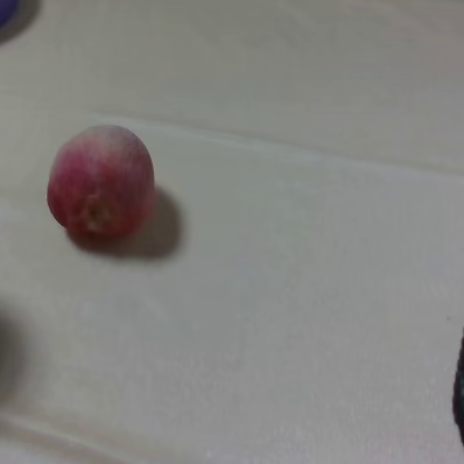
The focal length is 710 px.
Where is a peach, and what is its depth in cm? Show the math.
Position in the image: (100, 184)
Opposite edges: (100, 126), (100, 236)
Size in pixels = 236 - 126 = 110 px
Physical size: about 6.9 cm
Depth = focal length * physical size / size in pixels = 710 * 6.9 / 110 = 44.5 cm
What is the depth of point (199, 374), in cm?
40.5
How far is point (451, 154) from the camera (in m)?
0.522
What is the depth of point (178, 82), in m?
0.570
